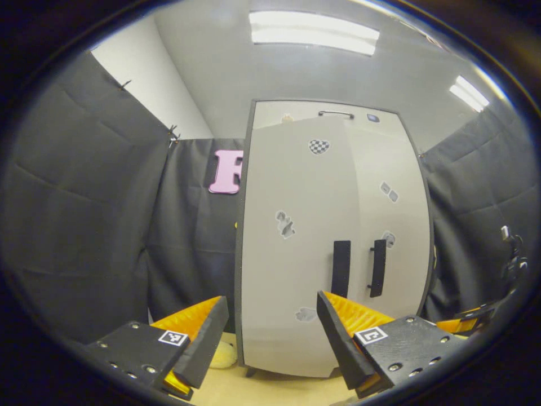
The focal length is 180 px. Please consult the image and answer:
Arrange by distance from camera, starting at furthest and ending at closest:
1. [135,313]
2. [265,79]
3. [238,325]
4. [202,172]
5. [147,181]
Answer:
1. [265,79]
2. [202,172]
3. [147,181]
4. [135,313]
5. [238,325]

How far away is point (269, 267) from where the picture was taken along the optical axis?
369 mm

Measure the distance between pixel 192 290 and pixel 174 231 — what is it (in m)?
0.373

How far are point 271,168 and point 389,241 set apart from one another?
1.191 feet

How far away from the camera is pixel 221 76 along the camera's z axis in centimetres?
177.1

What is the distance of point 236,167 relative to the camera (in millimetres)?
1090

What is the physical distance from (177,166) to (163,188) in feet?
0.632

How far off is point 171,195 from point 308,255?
0.910m

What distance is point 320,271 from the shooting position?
345 mm

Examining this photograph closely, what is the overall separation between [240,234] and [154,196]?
81.0cm

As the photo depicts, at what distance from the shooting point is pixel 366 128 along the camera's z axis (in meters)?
0.479

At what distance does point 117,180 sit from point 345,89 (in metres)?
2.722

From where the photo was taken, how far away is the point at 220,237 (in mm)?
906

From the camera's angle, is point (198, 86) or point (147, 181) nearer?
point (147, 181)

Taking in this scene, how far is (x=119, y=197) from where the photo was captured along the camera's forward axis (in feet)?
2.172

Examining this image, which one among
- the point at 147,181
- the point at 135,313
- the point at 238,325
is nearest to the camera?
the point at 238,325

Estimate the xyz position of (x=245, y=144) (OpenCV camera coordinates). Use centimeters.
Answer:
(-6.8, -18.7, 48.0)

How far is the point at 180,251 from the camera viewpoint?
83.8cm

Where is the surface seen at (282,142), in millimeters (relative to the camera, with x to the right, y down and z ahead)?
(33, -182, 450)

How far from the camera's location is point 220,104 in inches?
91.23

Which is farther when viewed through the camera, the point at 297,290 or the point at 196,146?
the point at 196,146

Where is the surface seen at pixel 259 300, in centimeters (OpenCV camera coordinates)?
(-2.4, 25.2, 35.3)

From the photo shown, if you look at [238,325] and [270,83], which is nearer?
[238,325]
